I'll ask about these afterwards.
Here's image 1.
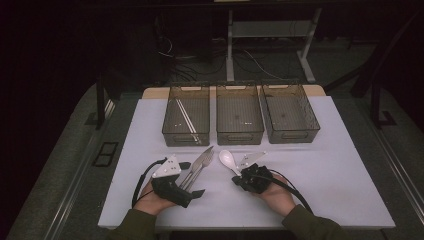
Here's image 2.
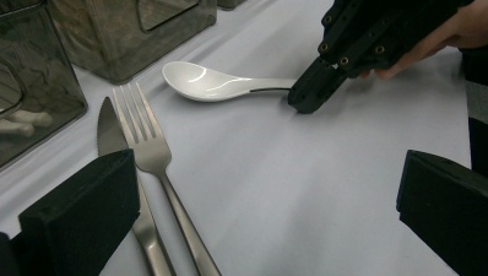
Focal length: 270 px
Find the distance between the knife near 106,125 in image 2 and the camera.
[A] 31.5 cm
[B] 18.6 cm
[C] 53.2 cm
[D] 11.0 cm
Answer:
B
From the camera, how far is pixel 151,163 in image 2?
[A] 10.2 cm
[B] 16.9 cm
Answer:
B
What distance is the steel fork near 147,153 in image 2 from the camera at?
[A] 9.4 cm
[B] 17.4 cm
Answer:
B
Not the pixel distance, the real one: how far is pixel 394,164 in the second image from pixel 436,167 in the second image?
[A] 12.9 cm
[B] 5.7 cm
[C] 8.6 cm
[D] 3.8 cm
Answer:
A
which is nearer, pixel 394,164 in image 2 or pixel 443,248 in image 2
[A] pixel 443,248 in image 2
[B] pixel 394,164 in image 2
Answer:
A
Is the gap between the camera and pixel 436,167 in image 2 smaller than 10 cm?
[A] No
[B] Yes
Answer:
B
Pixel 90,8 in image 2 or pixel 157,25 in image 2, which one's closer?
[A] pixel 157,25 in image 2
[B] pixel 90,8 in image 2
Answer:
B
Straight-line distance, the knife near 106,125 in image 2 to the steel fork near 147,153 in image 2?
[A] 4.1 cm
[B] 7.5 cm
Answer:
A
